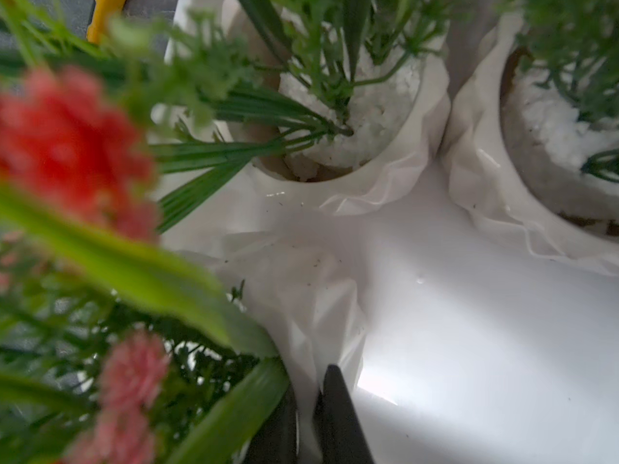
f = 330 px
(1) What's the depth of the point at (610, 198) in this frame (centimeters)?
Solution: 10.0 cm
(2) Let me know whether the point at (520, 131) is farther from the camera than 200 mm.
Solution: no
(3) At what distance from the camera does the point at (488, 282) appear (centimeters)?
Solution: 16.1 cm
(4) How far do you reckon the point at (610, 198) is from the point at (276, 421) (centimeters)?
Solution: 11.5 cm
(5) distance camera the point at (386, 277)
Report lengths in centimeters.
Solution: 17.7 cm
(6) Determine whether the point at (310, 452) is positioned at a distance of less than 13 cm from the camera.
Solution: yes
